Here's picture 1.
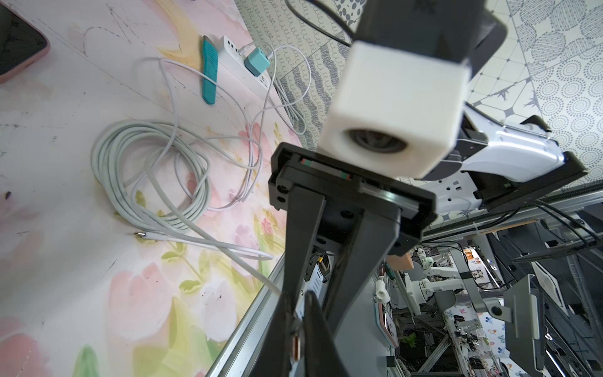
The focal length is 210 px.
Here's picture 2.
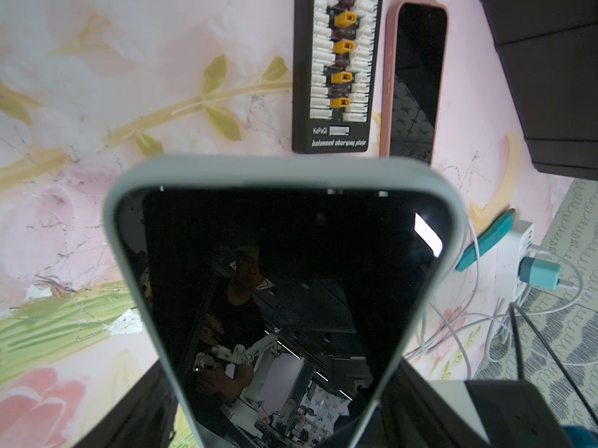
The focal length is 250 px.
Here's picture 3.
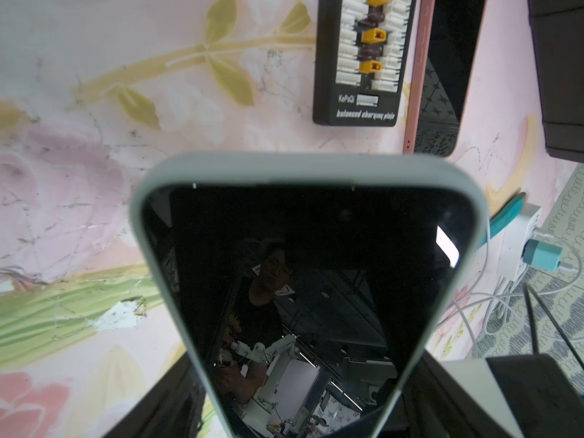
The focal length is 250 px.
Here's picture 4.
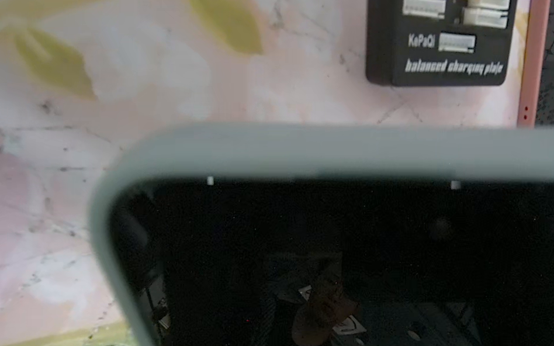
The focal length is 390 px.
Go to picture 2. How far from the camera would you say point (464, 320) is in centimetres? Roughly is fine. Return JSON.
{"result_cm": 49}
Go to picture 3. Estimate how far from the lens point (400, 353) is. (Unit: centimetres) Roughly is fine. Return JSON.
{"result_cm": 8}
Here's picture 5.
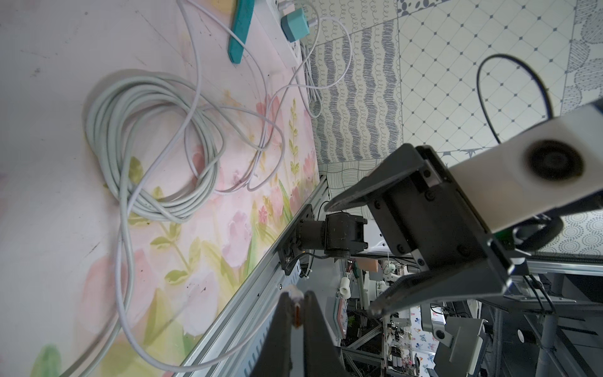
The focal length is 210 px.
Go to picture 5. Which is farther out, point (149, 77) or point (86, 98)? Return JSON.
{"result": "point (149, 77)"}
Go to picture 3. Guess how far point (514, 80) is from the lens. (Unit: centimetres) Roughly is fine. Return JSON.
{"result_cm": 28}
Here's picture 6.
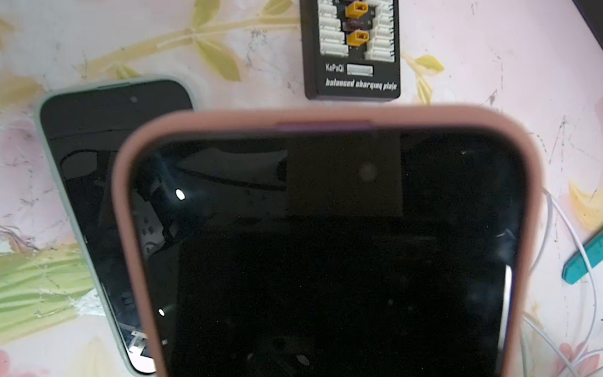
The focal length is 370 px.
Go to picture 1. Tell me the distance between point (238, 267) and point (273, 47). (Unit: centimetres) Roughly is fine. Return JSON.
{"result_cm": 67}
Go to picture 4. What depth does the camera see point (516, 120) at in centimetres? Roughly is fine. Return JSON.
{"result_cm": 20}
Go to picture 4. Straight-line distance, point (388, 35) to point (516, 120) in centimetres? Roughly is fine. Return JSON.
{"result_cm": 11}
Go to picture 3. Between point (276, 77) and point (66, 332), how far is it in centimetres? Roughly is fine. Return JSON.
{"result_cm": 18}
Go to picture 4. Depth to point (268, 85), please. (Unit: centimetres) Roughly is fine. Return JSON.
{"result_cm": 15}
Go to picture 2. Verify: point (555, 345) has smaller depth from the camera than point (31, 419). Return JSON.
{"result": false}
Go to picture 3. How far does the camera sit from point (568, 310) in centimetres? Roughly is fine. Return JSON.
{"result_cm": 53}
